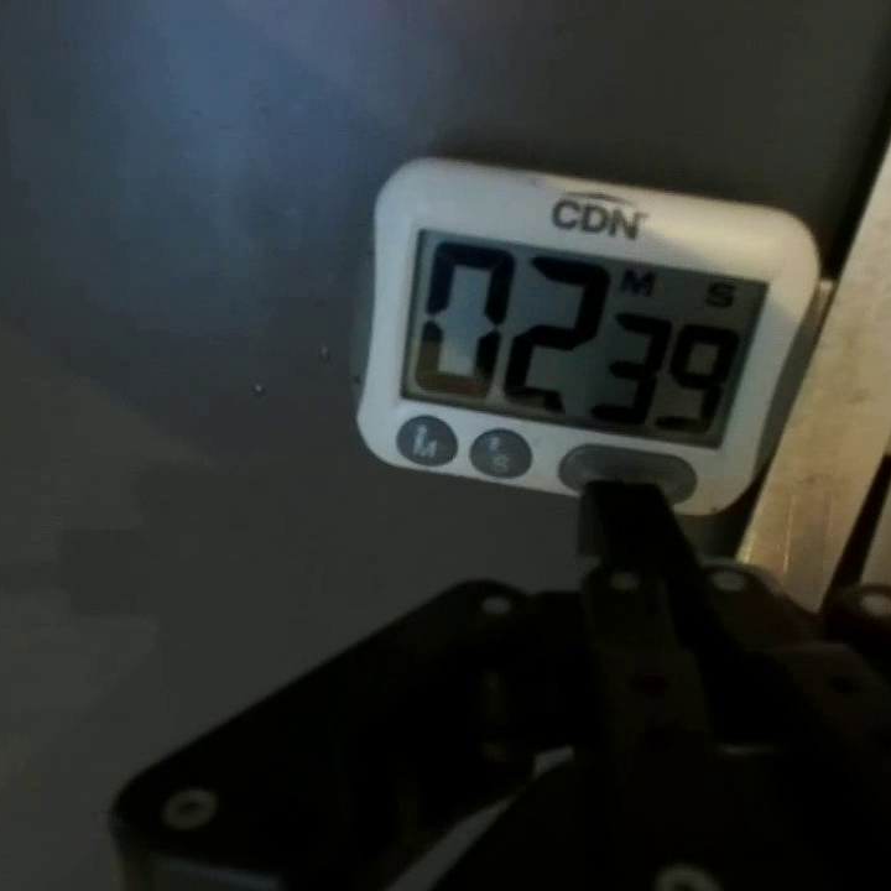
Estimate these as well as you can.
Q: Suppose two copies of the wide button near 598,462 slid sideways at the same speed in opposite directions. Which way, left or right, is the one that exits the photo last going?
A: Left.
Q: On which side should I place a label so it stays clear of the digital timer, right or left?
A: Left.
